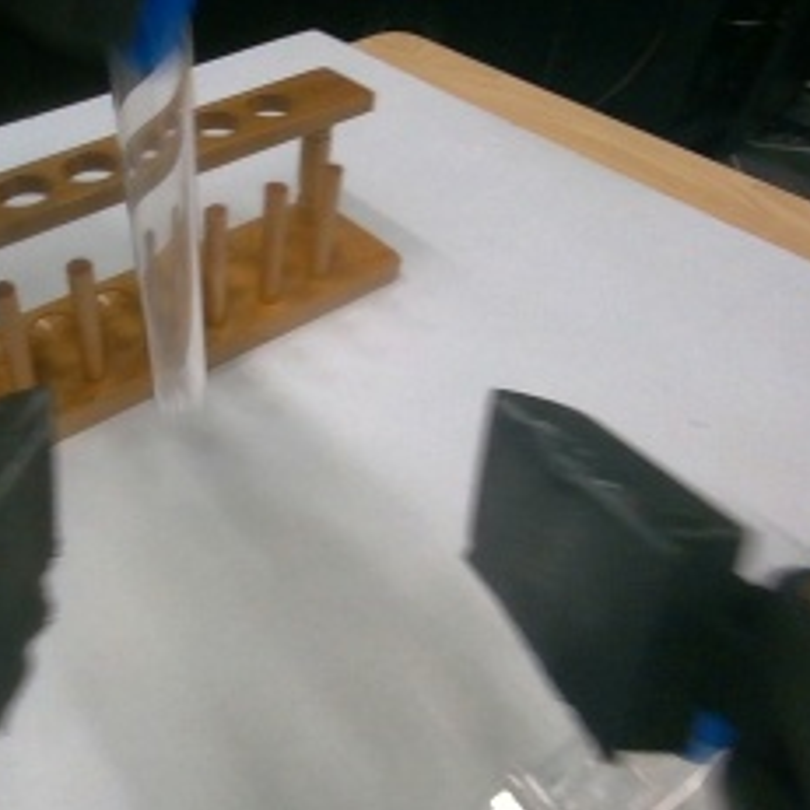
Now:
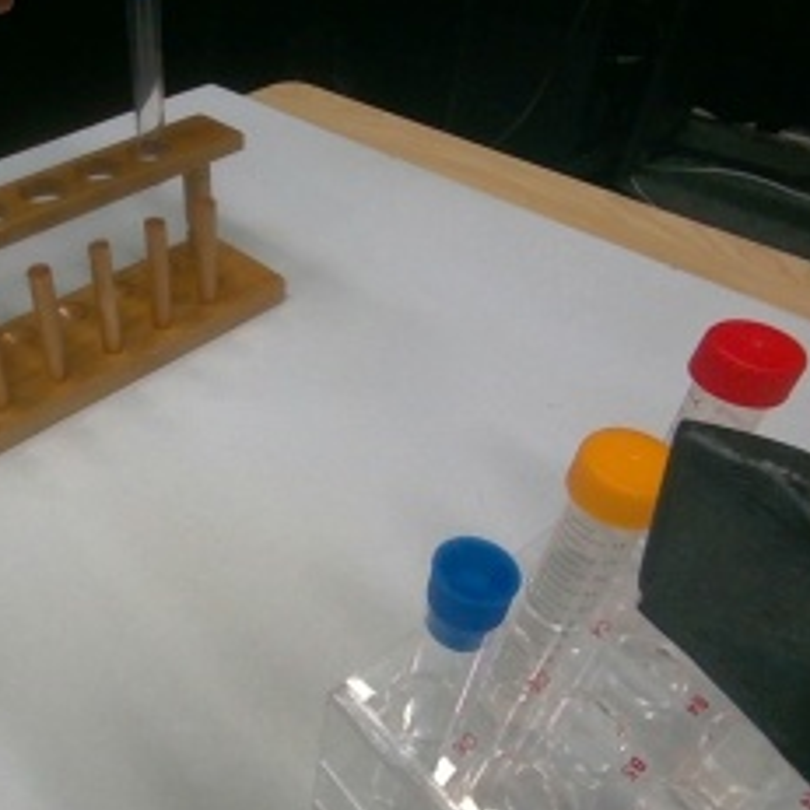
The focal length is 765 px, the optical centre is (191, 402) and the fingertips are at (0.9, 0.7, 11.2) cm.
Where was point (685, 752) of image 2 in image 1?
out of view
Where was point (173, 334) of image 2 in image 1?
[278, 310]
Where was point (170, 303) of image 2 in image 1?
[280, 276]
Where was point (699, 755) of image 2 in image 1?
out of view
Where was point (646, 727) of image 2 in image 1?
out of view
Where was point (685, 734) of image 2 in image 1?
out of view
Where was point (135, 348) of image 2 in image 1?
[238, 323]
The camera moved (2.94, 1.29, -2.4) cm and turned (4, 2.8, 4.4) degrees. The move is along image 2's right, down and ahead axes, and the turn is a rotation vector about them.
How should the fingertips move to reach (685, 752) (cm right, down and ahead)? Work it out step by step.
Match in image 1: out of view, so can't triangulate
Depth ~ 16.5 cm
Right of the camera ~ 10.8 cm
Down from the camera ~ 7.6 cm
Offset = (right, down, depth) - fingertips = (10.8, 7.6, 16.5) - (0.9, 0.7, 11.2) = (9.9, 6.9, 5.3) cm
If I closed now, would that point be between the fingertips? no
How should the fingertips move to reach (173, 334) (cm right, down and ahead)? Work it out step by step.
Match in image 1: (278, 310)
Lens distortion: small
Corrected for the turn = (278, 310) rotated by (-4, -2.8, -4.4) degrees = (235, 359)
Disparity in x = 235 - 173 = 62 px
Pixels from centre = 235 - 191 = 44 px
Depth = (focal length * move right - pixels from centre * move ahead) / disparity = (765 * 2.94 - 44 * (-2.4)) / 62 = (2249.1 - (-105.6)) / 62 = 2354.7 / 62 = 38.0 cm
Right of the camera = (x - centre x) * depth / focal length = (173 - 191) * 38.0 / 765 = -0.9 cm
Down from the camera = (y - centre y) * depth / focal length = (334 - 402) * 38.0 / 765 = -3.4 cm
Offset = (right, down, depth) - fingertips = (-0.9, -3.4, 38.0) - (0.9, 0.7, 11.2) = (-1.8, -4.1, 26.8) cm
If I closed now, would that point be between the fingertips? no
